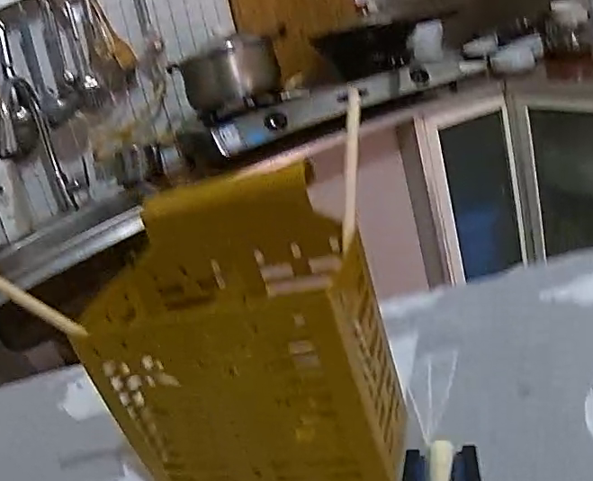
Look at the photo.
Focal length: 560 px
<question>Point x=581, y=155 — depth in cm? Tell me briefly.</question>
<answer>Looks like 131 cm.</answer>
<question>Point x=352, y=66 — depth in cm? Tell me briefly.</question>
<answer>Looks like 149 cm.</answer>
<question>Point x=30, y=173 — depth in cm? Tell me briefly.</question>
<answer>Looks like 146 cm.</answer>
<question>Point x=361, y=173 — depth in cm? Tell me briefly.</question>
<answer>Looks like 135 cm.</answer>
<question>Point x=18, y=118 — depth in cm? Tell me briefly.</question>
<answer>Looks like 132 cm.</answer>
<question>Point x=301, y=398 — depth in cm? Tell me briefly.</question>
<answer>Looks like 25 cm.</answer>
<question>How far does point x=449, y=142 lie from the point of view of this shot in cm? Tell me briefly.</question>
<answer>Estimated at 139 cm.</answer>
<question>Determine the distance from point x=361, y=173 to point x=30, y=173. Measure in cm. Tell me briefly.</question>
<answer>About 94 cm, straight-line.</answer>
